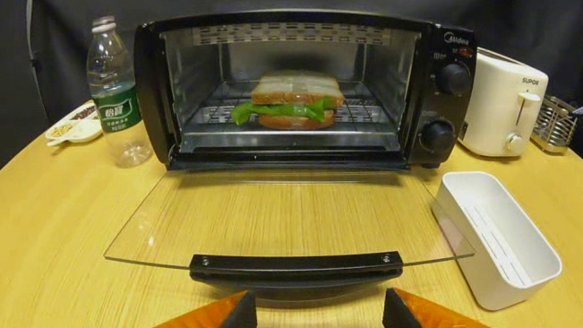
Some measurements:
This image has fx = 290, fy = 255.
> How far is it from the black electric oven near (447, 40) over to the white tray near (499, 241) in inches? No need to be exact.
9
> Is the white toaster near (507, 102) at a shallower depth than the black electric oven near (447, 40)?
No
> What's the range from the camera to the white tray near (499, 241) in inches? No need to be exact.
9
